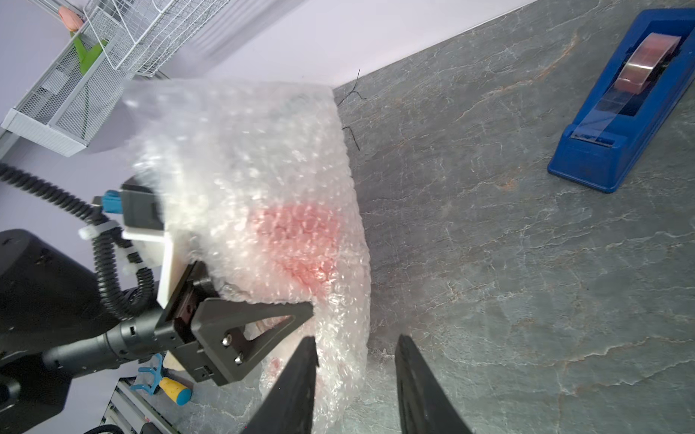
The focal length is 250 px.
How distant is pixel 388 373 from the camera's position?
304mm

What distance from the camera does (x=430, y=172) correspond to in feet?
1.226

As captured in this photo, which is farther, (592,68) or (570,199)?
(592,68)

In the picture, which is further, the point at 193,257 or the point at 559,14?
the point at 559,14

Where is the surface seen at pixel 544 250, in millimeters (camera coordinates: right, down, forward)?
(208, 33, 262)

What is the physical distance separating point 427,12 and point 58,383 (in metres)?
0.642

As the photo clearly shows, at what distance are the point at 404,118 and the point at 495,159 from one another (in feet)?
0.582

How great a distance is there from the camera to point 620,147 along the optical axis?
8.36 inches

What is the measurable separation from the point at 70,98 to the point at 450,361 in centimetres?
81.2

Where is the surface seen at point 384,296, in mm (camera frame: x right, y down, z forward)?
(51, 99, 342)

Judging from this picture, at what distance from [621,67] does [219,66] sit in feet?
2.560

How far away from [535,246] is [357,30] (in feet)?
1.602

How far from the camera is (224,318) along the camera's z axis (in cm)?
17.2

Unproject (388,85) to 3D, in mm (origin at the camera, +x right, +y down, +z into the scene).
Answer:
(84, -247, 500)

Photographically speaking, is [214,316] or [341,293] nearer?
[214,316]

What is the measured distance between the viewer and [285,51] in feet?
1.920

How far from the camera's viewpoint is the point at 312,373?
88mm

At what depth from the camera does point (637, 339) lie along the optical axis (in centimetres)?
20.6

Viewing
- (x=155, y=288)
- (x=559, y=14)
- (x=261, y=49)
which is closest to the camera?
(x=155, y=288)

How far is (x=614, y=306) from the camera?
21.9 cm

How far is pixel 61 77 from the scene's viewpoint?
21.63 inches

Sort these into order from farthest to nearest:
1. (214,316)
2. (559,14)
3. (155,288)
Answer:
1. (559,14)
2. (155,288)
3. (214,316)

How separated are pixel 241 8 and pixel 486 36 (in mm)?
487
